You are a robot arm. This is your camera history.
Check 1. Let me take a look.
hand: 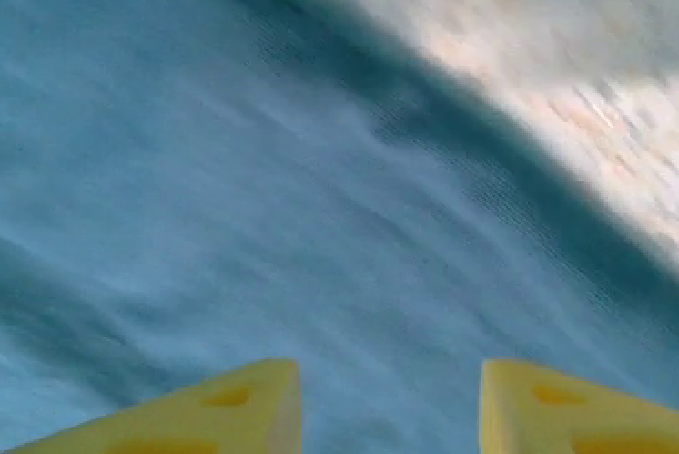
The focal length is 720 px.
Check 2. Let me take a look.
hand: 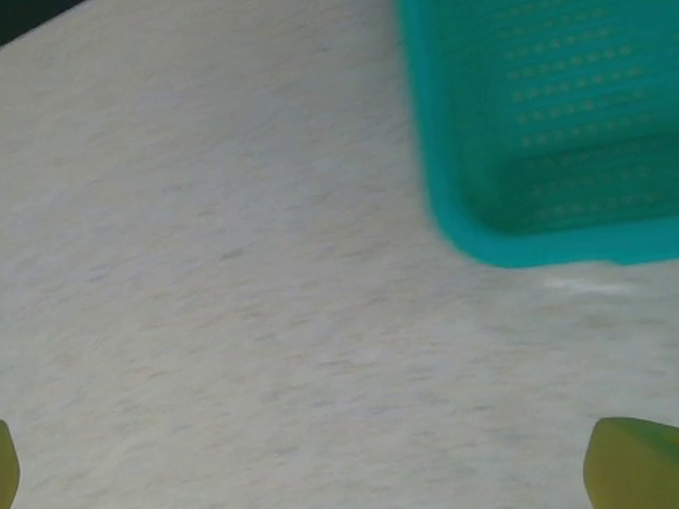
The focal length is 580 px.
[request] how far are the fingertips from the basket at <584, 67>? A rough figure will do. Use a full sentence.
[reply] The Euclidean distance from the gripper fingertips to the basket at <584, 67> is 320 millimeters.
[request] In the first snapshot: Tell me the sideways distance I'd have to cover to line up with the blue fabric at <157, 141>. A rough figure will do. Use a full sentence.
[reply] The sideways correction needed to align the end effector with the blue fabric at <157, 141> is 46 millimeters left.
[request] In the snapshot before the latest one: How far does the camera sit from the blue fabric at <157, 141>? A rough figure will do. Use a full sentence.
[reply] From where the picture was taken, the blue fabric at <157, 141> is about 143 millimeters away.
